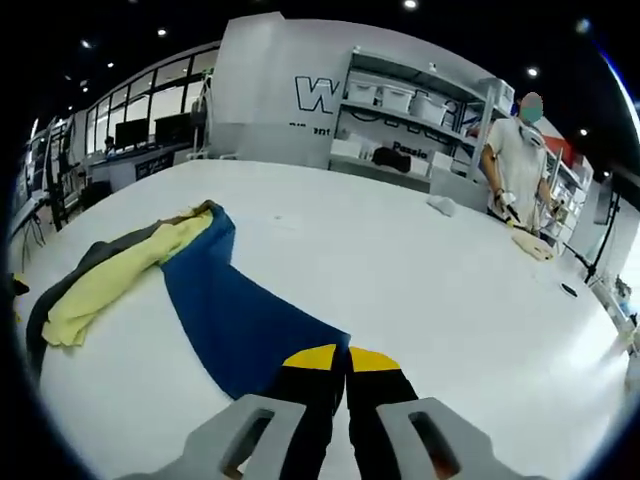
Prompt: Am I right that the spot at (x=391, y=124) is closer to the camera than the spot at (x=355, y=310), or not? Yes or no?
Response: No

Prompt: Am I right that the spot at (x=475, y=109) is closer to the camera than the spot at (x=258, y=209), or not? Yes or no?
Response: No

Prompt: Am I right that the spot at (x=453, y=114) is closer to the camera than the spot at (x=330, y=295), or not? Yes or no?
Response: No

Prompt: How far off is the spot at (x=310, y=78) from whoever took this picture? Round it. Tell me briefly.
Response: It's 1.9 metres away.

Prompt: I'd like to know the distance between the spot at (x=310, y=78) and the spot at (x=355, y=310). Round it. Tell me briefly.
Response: Close to 2.7 metres.

